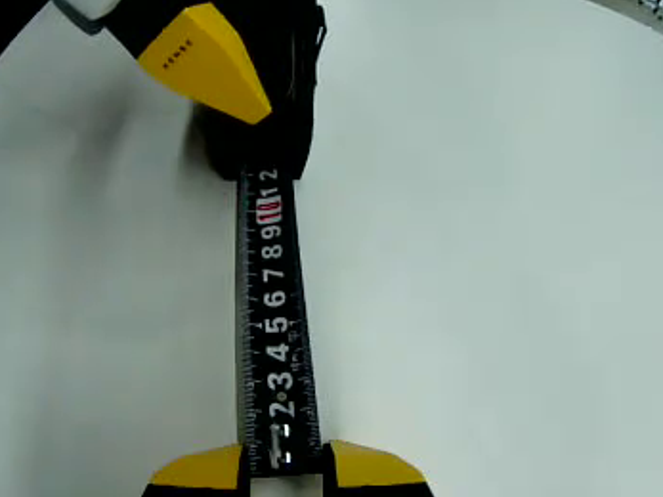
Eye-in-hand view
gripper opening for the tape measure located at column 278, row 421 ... 2.2 cm
